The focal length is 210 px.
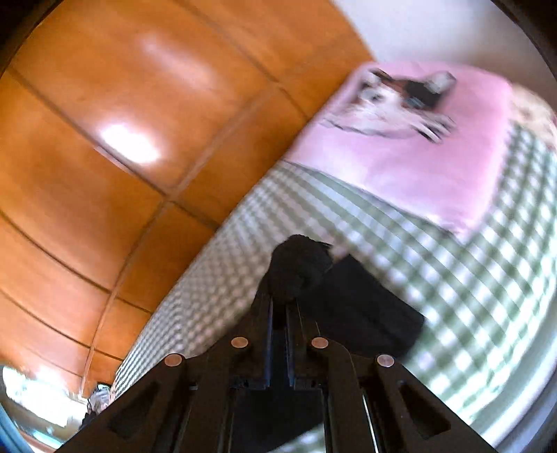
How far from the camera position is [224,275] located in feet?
1.30

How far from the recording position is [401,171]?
20.1 centimetres

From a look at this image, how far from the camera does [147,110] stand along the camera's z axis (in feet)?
1.12

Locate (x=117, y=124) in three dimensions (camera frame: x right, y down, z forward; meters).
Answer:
(-0.349, -0.253, 0.324)

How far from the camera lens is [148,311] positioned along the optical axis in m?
0.60

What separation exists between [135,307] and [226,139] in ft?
1.94

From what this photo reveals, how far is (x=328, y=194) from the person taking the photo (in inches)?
12.45

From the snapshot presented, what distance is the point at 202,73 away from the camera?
344 millimetres

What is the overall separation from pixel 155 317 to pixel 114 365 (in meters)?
0.56

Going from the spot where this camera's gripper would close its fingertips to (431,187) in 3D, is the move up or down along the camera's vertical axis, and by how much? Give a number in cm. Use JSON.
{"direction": "up", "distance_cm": 8.7}

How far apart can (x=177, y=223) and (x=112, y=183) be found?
204mm

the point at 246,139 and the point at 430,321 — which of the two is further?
the point at 246,139

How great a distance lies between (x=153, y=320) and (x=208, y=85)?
0.66 meters

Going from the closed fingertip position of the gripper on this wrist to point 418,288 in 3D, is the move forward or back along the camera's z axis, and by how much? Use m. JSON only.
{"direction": "forward", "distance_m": 0.034}

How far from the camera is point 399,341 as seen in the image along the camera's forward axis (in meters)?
0.15

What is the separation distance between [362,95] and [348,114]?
0.05m

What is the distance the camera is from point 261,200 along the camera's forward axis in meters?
0.44

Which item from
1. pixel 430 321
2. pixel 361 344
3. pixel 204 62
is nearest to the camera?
pixel 430 321

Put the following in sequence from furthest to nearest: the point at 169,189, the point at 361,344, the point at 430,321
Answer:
the point at 169,189 > the point at 361,344 > the point at 430,321

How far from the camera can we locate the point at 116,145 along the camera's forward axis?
0.35 meters

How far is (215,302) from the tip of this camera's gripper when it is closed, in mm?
279

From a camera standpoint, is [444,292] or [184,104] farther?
[184,104]

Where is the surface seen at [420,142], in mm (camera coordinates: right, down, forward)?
(166, -110, 184)

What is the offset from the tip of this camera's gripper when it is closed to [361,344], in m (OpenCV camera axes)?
(0.080, 0.064, 0.045)

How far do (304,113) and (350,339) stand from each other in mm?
519

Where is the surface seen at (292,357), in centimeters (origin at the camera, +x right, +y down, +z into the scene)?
(0.6, 4.4, 7.1)

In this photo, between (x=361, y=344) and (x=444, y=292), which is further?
(x=361, y=344)
